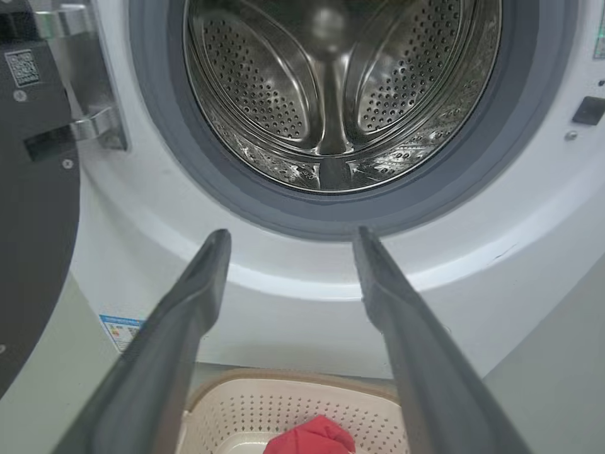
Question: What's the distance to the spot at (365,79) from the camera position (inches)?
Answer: Approximately 23.7 in.

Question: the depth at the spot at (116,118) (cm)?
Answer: Approximately 26.9 cm.

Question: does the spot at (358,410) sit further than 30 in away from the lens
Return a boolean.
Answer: False

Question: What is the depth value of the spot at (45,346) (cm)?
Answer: Approximately 54.2 cm.

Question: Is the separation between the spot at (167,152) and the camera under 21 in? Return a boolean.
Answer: True

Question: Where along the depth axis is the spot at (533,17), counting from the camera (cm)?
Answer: Approximately 21.9 cm.

